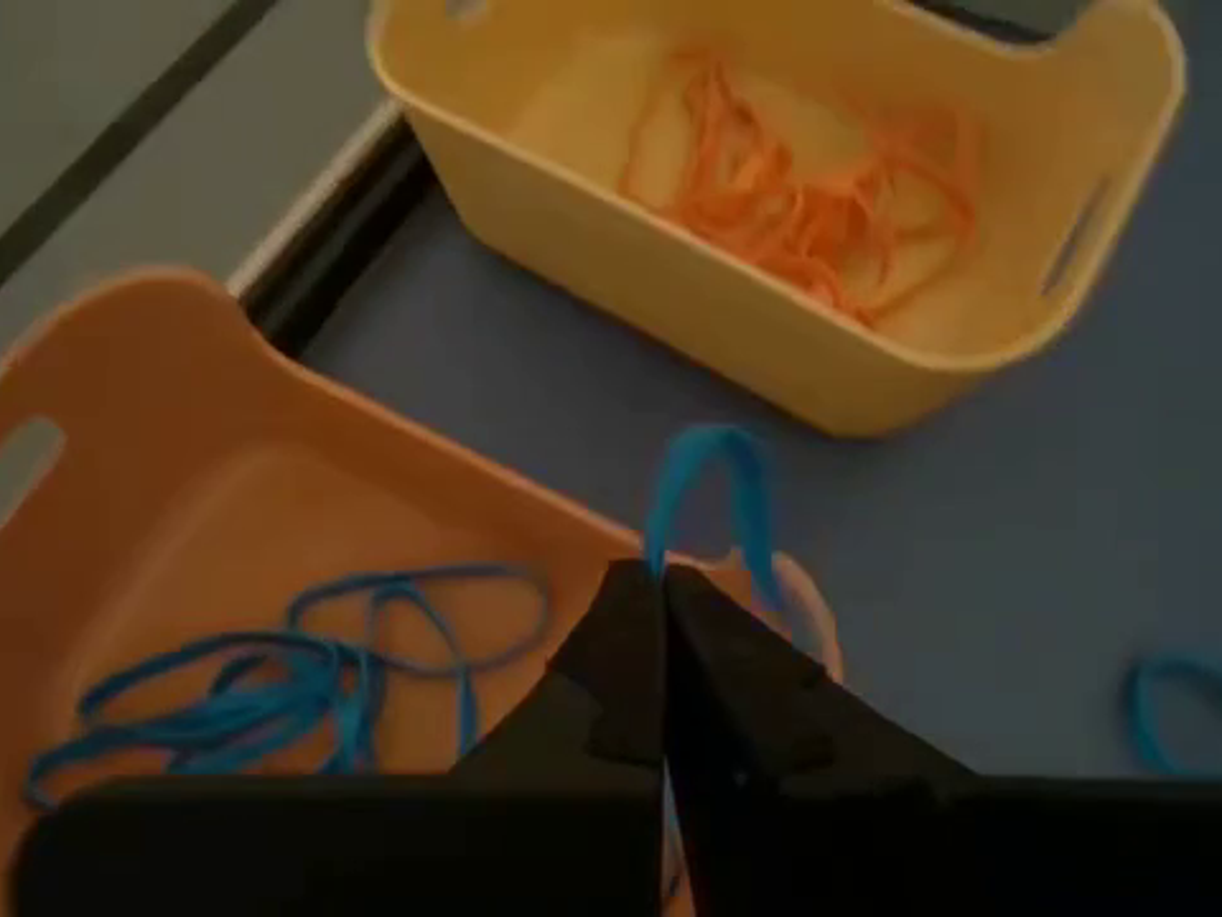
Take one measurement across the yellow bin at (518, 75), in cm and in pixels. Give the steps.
Real size ≈ 19.1 cm
Opposite edges: (462, 217), (1126, 217)
Size in pixels = 1126 - 462 = 664 px
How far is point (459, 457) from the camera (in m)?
0.217
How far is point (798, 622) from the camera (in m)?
0.175
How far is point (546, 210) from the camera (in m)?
0.235
